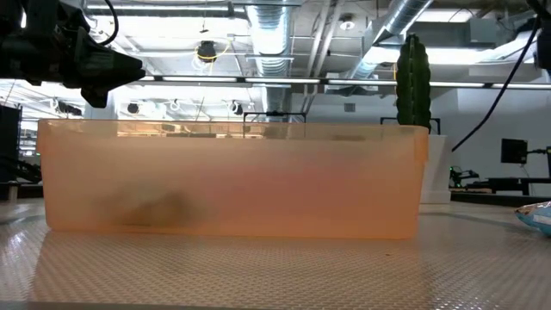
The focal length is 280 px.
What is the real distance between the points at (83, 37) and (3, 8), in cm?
10.8
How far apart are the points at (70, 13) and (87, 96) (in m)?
0.117
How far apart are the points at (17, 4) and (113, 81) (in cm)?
14.8
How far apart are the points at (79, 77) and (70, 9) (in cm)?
9.0
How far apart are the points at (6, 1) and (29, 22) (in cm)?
12.2
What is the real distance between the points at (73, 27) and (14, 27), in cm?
7.2
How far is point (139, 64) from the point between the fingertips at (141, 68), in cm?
1.5
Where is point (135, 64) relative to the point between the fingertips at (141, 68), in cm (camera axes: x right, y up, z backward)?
-0.1, 0.1, 1.7
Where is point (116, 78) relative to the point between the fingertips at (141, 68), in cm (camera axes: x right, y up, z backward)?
-3.8, -1.5, -0.1
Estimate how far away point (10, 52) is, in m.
0.350
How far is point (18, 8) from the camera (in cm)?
37.9
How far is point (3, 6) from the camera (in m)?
0.361
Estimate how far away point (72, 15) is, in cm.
39.0
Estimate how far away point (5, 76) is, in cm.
36.5
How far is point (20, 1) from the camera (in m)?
0.383
